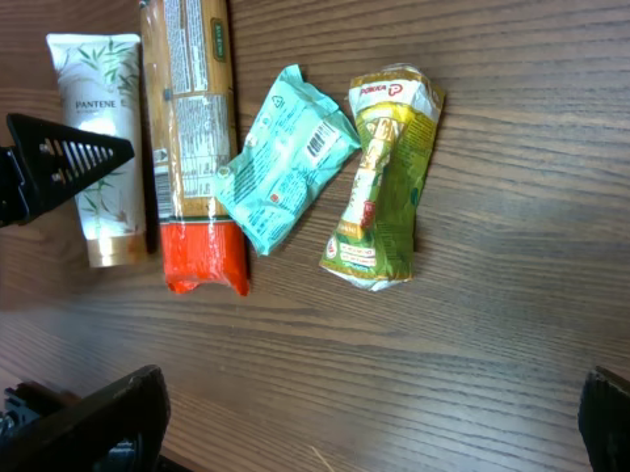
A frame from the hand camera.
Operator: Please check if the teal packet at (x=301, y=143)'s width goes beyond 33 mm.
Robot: Yep
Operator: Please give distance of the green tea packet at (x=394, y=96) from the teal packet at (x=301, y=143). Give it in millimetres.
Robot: 86 mm
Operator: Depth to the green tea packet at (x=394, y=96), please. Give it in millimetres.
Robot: 251 mm
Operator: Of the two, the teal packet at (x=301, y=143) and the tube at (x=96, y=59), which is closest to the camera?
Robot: The teal packet
